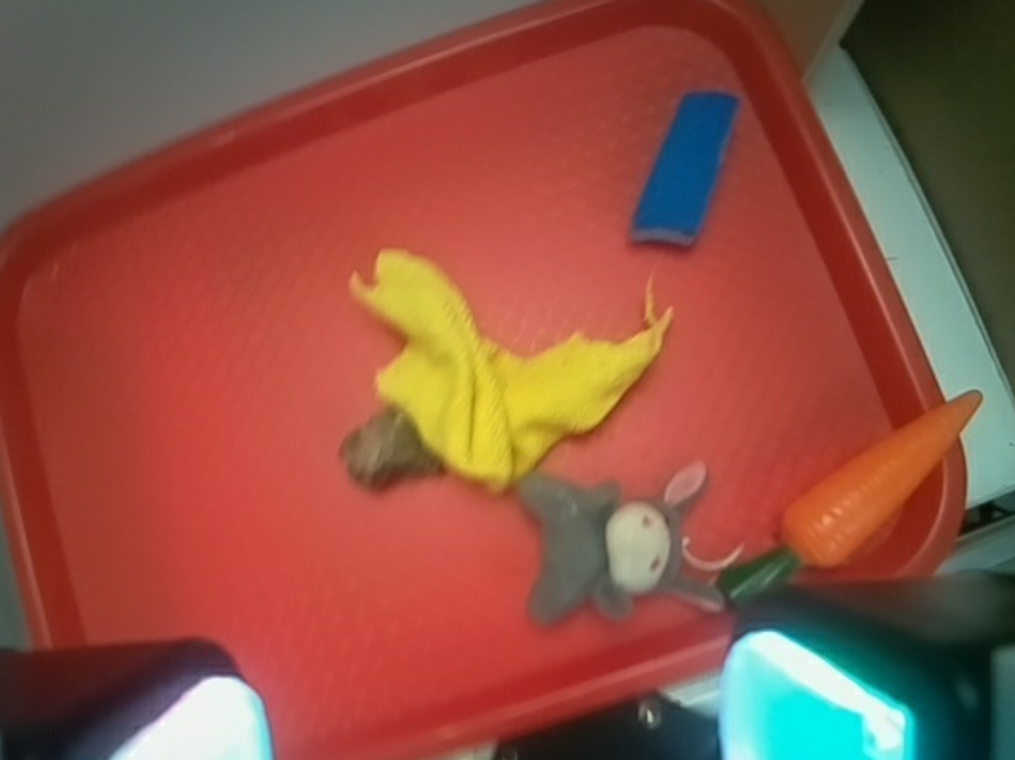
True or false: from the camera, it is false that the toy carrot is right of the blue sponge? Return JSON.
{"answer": "false"}
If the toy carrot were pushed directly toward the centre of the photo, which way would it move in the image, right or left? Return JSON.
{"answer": "left"}
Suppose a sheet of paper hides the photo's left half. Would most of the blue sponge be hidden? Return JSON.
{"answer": "no"}
